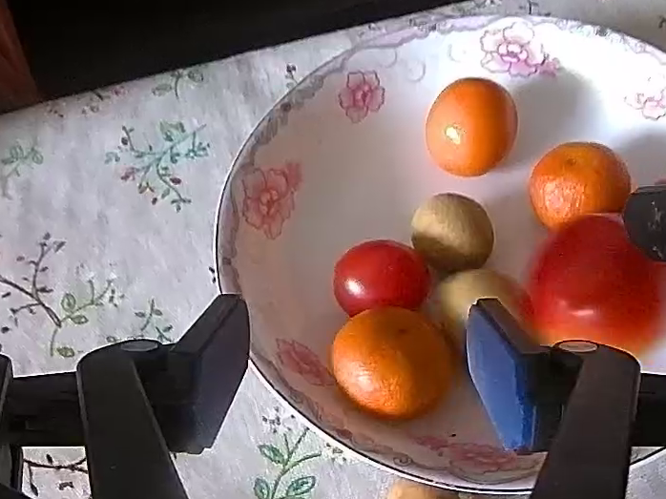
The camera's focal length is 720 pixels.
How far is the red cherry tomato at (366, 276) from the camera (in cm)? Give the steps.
Actual size: about 2.8 cm
Opposite edges: (333, 280), (429, 271)
Size in pixels = sqrt((429 - 333)^2 + (280 - 271)^2) = 96 px
Depth = focal length * actual size / size in pixels = 720 * 2.8 / 96 = 21.0 cm
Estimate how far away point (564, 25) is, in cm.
26.6
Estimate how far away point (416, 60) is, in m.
0.275
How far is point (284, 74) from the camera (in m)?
0.319
